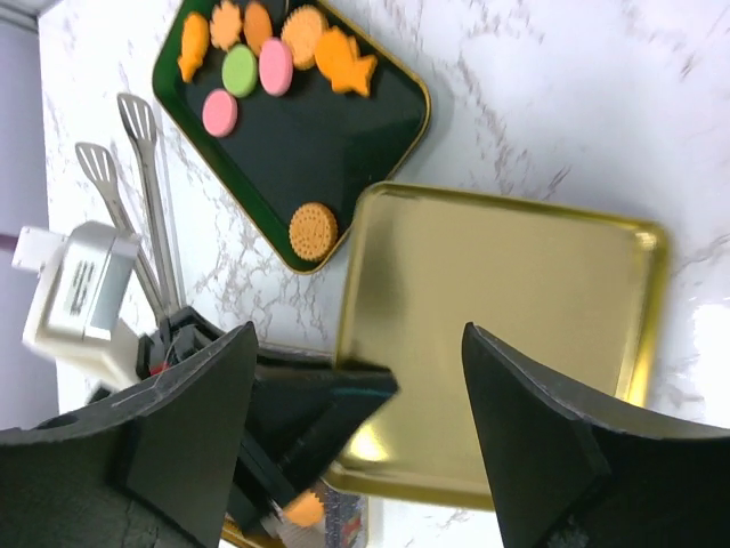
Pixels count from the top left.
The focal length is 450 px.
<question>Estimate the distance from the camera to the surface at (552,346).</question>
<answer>~253 mm</answer>
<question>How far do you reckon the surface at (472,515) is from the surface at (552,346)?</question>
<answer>~155 mm</answer>
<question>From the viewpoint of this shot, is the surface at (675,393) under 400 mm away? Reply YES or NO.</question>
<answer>YES</answer>
